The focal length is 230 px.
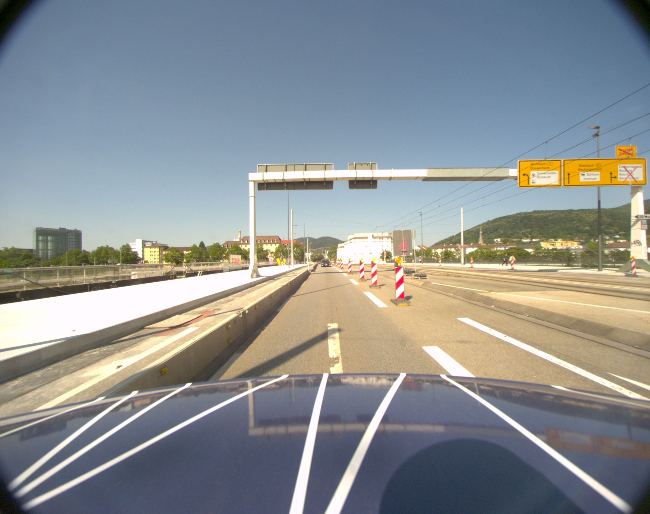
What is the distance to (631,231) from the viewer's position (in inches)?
674

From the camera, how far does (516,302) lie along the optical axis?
269 inches

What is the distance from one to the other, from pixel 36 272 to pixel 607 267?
40.5m

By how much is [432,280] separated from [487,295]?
497 cm

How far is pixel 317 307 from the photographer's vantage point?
7658mm

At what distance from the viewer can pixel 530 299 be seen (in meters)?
7.13

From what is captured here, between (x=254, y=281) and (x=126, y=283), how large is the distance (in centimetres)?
661

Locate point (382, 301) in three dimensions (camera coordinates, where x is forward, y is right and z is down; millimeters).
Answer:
(8331, 2031, 1532)

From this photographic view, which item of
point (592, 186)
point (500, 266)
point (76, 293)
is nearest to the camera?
point (76, 293)

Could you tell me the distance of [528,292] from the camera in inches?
324

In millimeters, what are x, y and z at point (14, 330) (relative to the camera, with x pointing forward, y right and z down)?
(5028, -6858, 1562)

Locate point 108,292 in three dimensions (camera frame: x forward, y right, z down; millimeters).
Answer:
(10403, -9941, 1480)

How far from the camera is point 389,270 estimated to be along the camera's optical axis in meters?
24.9

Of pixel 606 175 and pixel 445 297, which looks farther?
pixel 606 175

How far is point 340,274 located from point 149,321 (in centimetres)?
1641

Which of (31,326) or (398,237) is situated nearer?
(31,326)

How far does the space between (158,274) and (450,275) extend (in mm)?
19024

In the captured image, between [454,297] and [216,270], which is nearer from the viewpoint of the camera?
[454,297]

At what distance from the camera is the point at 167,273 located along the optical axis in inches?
607

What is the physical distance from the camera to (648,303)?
20.6 feet

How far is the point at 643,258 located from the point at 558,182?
27.4 feet

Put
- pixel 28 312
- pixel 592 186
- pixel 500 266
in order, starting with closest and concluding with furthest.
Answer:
pixel 28 312, pixel 592 186, pixel 500 266

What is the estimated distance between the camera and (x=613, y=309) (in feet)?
18.4
